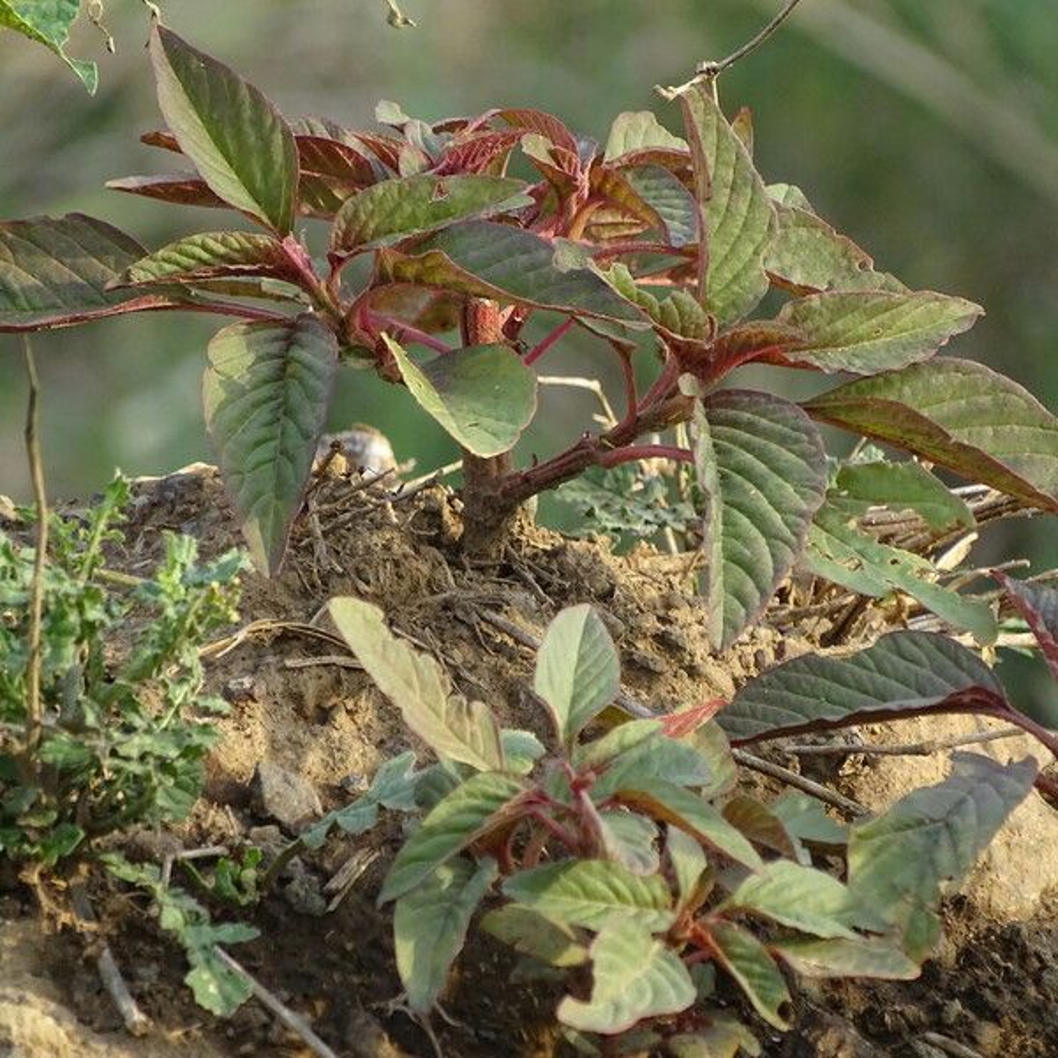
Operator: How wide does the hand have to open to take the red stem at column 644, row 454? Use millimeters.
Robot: Best guess: 3 mm.
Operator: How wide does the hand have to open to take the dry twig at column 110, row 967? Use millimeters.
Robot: Best guess: 4 mm.
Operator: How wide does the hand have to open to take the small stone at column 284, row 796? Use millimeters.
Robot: Best guess: 13 mm.
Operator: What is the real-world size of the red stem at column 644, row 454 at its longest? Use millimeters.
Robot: Approximately 25 mm.
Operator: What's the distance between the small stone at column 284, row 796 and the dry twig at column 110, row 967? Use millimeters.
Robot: Just about 75 mm.
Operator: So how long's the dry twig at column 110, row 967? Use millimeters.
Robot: Roughly 38 mm at its longest.
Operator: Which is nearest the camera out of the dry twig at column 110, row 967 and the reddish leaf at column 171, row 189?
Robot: the dry twig
